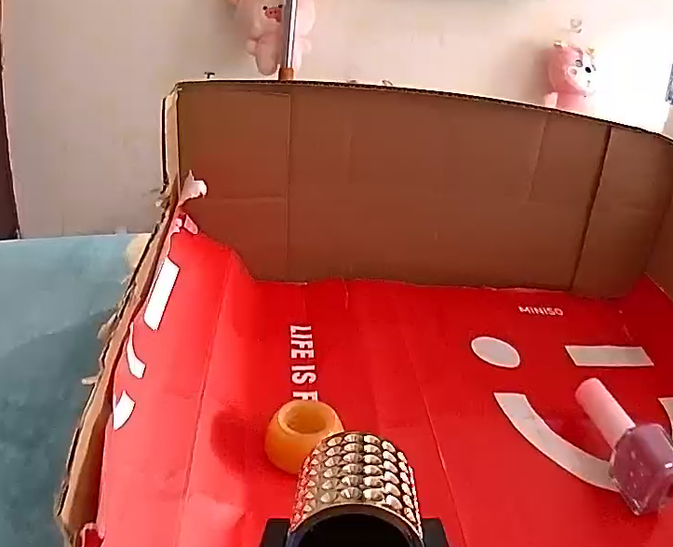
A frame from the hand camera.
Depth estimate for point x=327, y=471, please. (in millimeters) about 108 mm
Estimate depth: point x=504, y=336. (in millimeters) about 362 mm
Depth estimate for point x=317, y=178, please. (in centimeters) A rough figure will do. about 37 cm
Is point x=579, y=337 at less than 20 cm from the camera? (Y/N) N
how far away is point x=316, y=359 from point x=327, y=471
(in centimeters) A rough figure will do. about 22 cm
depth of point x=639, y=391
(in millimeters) about 324 mm
